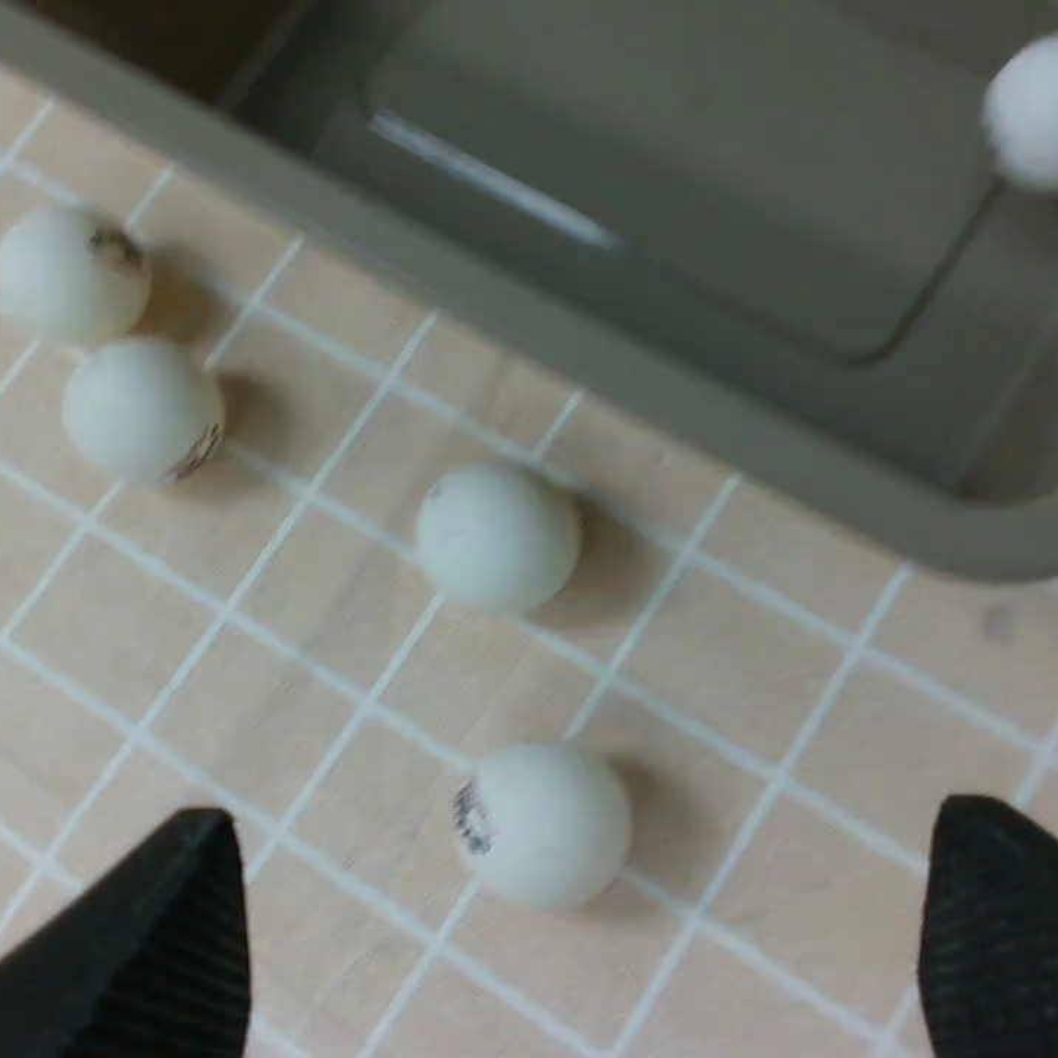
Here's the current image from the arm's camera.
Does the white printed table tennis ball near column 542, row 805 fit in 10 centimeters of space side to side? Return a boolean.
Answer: True
